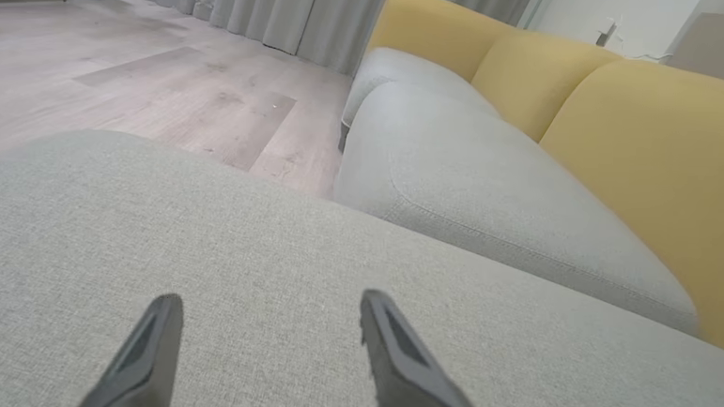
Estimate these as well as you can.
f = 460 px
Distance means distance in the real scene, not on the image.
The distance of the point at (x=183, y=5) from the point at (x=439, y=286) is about 3.95 meters.
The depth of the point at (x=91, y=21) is 2.36 meters.
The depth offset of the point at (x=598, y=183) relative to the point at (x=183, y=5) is -2.34 meters.
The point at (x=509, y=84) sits 2.22 meters from the camera.
